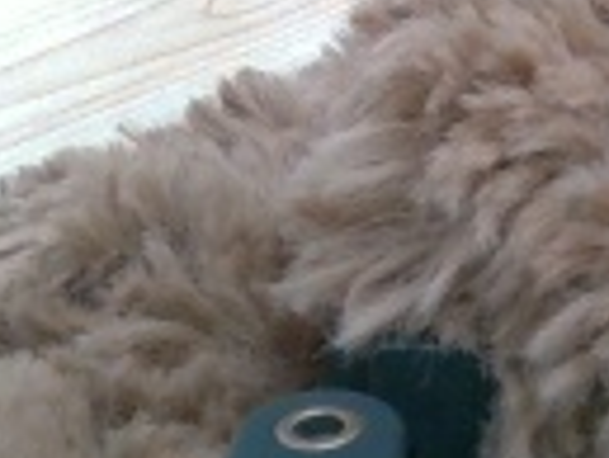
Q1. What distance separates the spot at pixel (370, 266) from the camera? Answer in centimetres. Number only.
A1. 9.2

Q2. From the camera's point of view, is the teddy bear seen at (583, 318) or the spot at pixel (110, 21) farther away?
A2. spot at pixel (110, 21)

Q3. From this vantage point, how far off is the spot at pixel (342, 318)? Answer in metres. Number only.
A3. 0.093

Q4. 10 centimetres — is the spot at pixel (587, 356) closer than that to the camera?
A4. yes

